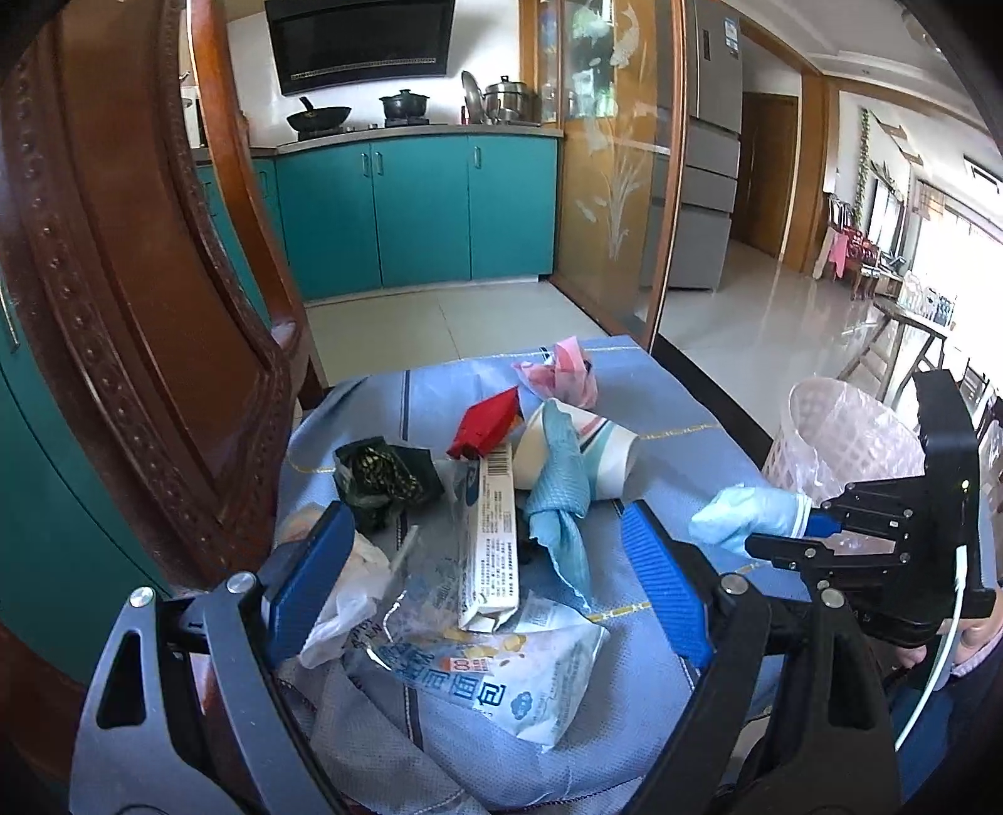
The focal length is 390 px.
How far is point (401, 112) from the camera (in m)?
1.41
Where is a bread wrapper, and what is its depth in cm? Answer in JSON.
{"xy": [502, 678], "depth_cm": 14.9}
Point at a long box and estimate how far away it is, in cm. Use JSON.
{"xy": [493, 540], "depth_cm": 21.6}
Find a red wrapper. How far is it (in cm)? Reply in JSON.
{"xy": [486, 422], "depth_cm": 27.1}
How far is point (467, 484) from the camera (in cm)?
25.9
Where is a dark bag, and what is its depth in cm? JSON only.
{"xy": [377, 480], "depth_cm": 25.4}
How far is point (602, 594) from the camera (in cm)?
22.1
